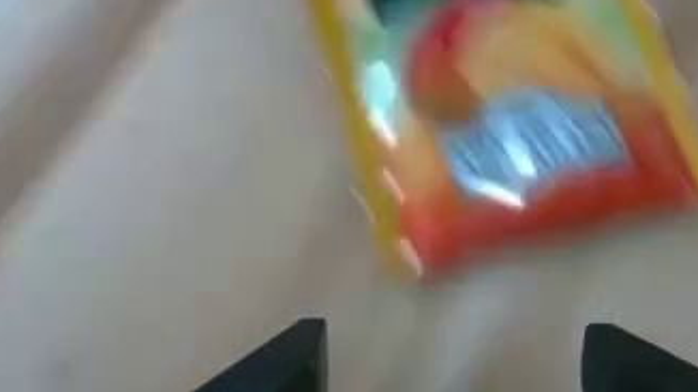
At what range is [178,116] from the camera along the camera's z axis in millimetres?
138

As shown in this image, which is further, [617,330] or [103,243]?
[103,243]

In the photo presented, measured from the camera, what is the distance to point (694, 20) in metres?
0.137

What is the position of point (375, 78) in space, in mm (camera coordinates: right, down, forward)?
(5, -22, 135)

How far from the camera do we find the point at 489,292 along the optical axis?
0.121 metres

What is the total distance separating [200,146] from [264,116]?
1.3cm

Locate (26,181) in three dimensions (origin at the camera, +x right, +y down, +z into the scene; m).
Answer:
(-0.060, -0.003, 0.135)

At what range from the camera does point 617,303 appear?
0.118 meters

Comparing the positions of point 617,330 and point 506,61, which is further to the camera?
point 506,61

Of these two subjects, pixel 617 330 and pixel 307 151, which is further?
pixel 307 151

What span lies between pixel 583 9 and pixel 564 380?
73mm

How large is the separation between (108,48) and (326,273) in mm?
65

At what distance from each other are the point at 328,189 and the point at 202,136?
27 mm

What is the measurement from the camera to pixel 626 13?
13.6 centimetres

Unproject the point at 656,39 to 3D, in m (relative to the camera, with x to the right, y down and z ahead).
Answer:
(0.061, -0.031, 0.134)

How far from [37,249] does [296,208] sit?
4.8cm

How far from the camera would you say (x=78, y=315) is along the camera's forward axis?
12.5cm

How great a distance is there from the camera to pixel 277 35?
0.143 metres

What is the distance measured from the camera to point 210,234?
129mm

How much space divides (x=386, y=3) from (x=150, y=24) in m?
0.048

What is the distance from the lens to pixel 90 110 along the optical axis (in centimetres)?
14.0
